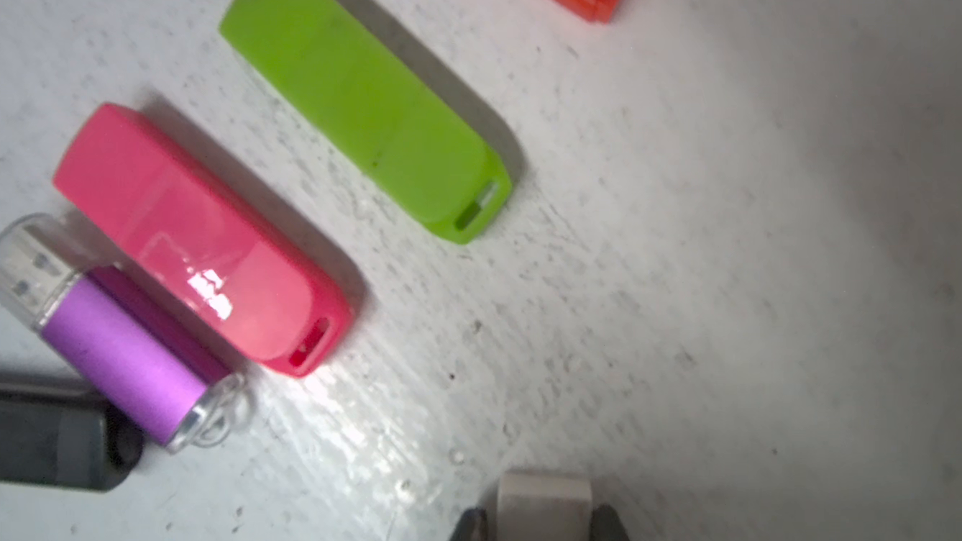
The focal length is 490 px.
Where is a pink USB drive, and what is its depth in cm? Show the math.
Position in the image: (155, 201)
Edge pixels: (77, 135), (329, 351)
Size in pixels = √((329 - 77)² + (351 - 135)²) = 332 px
Actual size ≈ 5.7 cm
Distance = focal length · actual size / size in pixels = 490 · 5.7 / 332 = 8.4 cm
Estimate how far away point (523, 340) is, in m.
0.10
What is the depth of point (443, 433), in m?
0.10
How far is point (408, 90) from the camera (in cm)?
8.4
